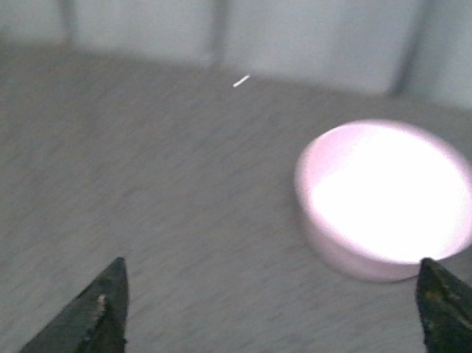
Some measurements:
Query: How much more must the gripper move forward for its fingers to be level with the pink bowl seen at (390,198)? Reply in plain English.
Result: The pink bowl is 10.0 in ahead.
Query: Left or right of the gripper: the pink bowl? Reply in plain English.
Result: right
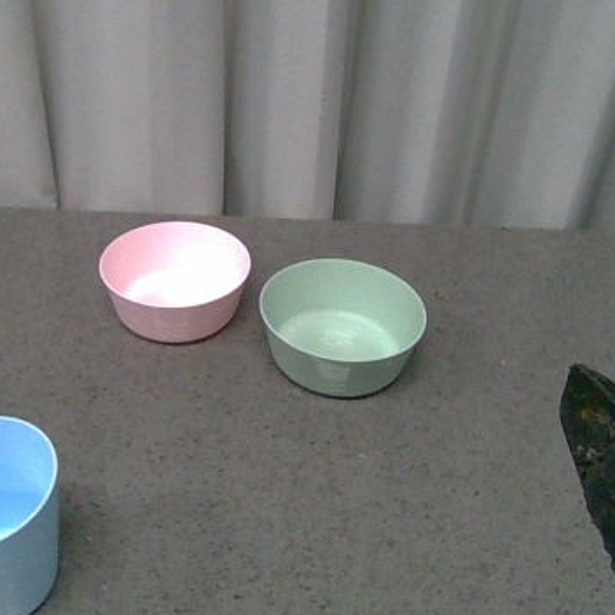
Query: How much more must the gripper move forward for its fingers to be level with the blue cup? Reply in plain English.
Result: The blue cup is 4.7 in ahead.
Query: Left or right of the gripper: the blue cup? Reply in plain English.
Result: left
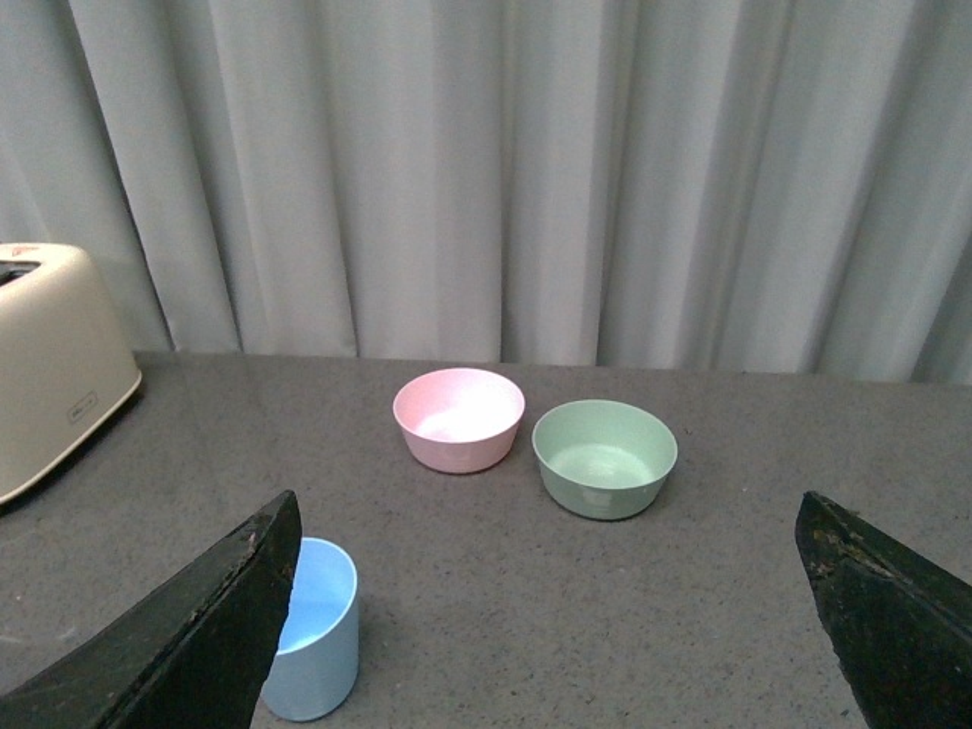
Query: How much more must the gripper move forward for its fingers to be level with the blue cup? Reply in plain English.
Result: The blue cup is 4.7 in ahead.
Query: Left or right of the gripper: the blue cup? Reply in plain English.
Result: left
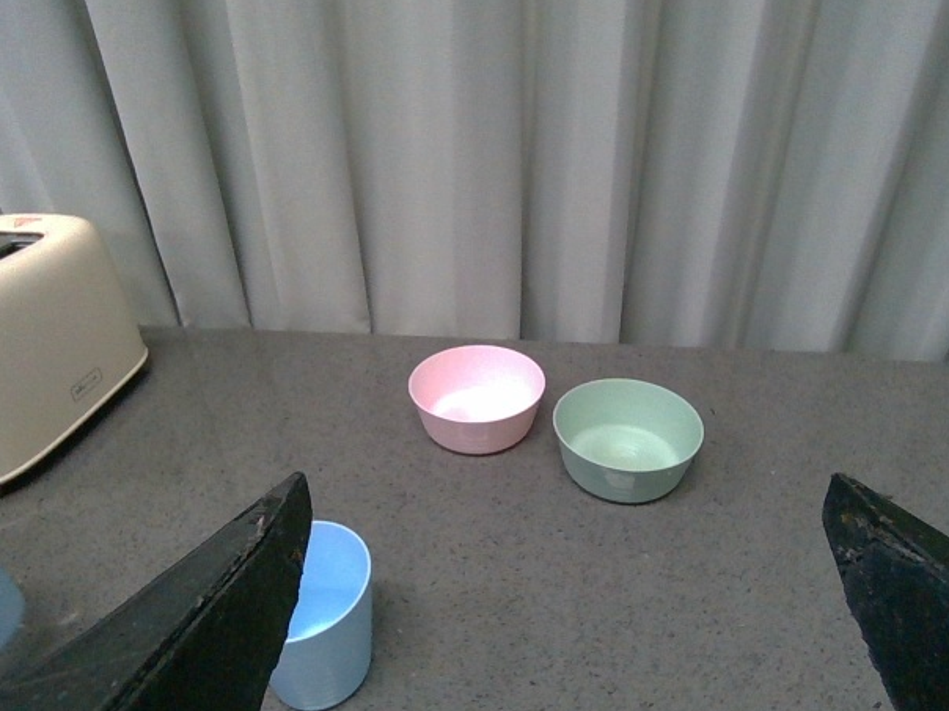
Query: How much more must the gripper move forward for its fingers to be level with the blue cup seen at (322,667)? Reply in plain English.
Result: The blue cup seen at (322,667) is 4.7 in ahead.
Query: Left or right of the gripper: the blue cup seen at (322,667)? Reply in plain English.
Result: left
